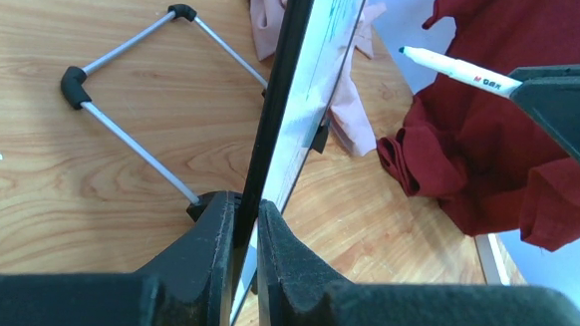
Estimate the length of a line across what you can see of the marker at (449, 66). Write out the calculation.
True span ~ 6.3 cm
Endpoints: (399, 48), (514, 90)
Span in pixels = sqrt((514 - 399)**2 + (90 - 48)**2) = 122 px
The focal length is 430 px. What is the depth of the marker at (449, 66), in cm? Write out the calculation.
Depth = focal length * true span / span in pixels = 430 * 6.3 / 122 = 22.2 cm
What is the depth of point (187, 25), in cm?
35.1
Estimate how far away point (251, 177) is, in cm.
12.4
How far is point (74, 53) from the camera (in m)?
0.249
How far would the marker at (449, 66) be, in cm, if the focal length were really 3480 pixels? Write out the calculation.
Depth = focal length * true span / span in pixels = 3480 * 6.3 / 122 = 179.7 cm
